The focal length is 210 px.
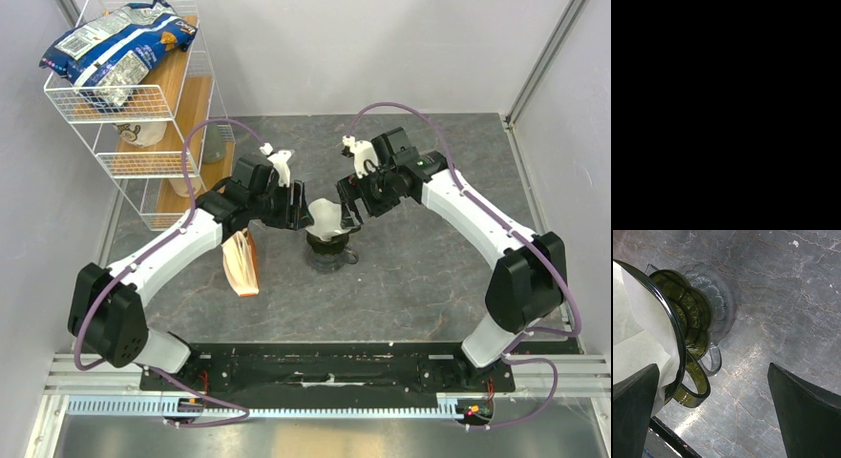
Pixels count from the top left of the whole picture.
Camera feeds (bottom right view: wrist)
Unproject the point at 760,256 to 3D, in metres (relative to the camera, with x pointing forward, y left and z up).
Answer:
(0.253, -0.041, 0.108)

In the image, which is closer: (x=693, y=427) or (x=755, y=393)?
(x=755, y=393)

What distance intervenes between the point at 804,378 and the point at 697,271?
8.08 inches

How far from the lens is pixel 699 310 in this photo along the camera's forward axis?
188 mm

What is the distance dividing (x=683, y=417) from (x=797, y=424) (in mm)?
293

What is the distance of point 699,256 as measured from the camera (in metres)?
0.27

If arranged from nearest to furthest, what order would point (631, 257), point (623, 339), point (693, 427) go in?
point (623, 339) < point (631, 257) < point (693, 427)

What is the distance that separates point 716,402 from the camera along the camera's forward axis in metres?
0.33

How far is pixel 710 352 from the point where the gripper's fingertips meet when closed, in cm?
15.6

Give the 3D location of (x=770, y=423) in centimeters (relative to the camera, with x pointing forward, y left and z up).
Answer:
(31.9, -6.7, -12.3)

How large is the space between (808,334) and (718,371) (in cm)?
13.5

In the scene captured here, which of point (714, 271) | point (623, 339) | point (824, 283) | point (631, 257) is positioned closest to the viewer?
point (623, 339)

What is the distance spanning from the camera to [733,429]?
1.109ft

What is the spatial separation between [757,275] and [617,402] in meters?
0.23

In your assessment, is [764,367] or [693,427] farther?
[693,427]

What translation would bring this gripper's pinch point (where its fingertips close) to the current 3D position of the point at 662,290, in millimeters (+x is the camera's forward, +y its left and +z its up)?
(35, 49, 67)

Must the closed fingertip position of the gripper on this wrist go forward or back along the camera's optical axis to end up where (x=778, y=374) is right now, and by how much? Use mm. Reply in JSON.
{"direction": "back", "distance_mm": 20}

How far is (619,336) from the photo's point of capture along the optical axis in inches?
5.91

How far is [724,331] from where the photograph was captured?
290mm

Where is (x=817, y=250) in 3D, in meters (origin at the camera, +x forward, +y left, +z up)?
(0.238, -0.103, 0.107)

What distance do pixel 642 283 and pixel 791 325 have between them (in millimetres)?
207

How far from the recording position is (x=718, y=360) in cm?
30.7

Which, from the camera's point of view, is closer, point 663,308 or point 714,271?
point 663,308

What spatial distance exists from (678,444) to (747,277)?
322 millimetres

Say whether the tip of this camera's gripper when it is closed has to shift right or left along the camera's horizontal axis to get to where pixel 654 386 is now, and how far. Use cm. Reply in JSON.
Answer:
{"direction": "left", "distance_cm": 3.9}

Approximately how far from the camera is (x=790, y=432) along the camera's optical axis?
4.30 inches

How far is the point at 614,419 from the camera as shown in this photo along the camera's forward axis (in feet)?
0.27
